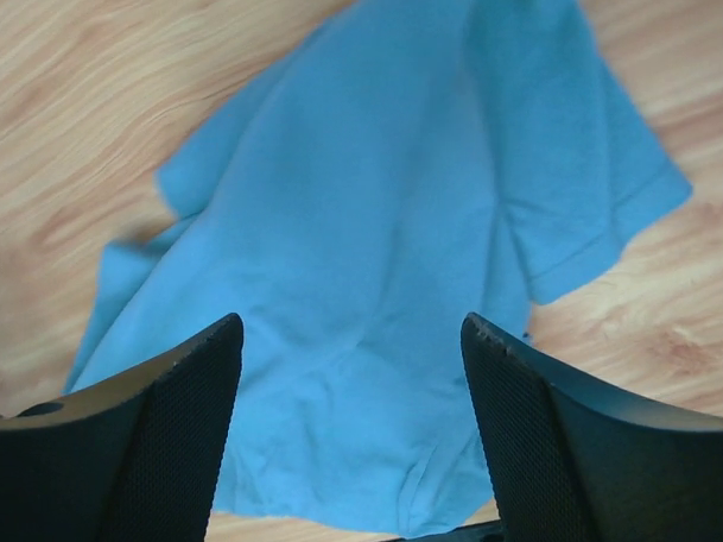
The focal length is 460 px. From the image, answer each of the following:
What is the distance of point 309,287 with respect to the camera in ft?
0.978

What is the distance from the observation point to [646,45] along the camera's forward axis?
236 mm

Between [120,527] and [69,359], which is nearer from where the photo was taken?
[120,527]

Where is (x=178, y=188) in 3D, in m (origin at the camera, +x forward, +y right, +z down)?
(0.293, -0.118, -0.053)

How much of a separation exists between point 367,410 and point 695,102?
276 mm

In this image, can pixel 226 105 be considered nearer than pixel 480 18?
No

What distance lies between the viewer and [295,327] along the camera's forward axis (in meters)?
0.318

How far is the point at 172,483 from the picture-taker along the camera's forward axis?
9.3 cm

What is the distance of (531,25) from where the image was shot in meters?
0.236

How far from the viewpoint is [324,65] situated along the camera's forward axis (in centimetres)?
24.4

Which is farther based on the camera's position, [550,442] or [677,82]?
[677,82]

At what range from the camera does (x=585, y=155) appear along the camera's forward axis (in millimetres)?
257

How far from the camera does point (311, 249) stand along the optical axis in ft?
0.931

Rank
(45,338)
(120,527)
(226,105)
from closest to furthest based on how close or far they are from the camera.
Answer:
1. (120,527)
2. (226,105)
3. (45,338)

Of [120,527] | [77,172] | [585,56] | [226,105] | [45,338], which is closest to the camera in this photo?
[120,527]

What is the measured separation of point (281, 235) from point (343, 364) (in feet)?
0.349

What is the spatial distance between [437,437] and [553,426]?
10.44 inches

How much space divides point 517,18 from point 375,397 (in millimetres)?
253

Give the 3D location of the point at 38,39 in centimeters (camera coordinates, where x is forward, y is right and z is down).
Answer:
(28.1, -20.3, -14.5)

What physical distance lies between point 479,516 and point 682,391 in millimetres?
185

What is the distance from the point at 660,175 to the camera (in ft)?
0.835

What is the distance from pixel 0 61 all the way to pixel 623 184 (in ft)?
1.291

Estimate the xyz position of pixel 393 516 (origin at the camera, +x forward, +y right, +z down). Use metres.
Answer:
(0.382, 0.027, 0.204)
